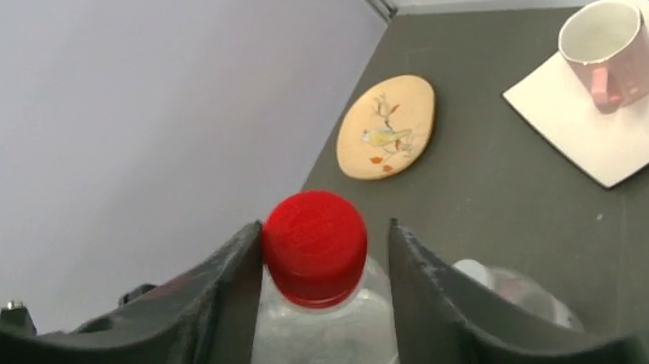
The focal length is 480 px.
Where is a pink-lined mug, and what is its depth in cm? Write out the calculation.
Location: (603, 39)
Opposite edges: (584, 8), (642, 96)
Span in the image = √((642 - 584)² + (96 - 8)²) = 105 px
Real span ≈ 12.2 cm
Depth = focal length × real span / span in the image = 480 × 12.2 / 105 = 55.8 cm
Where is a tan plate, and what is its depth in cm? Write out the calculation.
Location: (385, 130)
Opposite edges: (344, 172), (430, 85)
Span in the image = √((430 - 344)² + (172 - 85)²) = 122 px
Real span ≈ 20.3 cm
Depth = focal length × real span / span in the image = 480 × 20.3 / 122 = 79.9 cm
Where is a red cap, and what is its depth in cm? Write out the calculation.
Location: (316, 244)
Opposite edges: (314, 191), (314, 307)
Span in the image = 307 - 191 = 116 px
Real span ≈ 3.3 cm
Depth = focal length × real span / span in the image = 480 × 3.3 / 116 = 13.7 cm
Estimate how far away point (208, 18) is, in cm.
78.1
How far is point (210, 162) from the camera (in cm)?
83.1
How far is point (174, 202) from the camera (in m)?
0.80
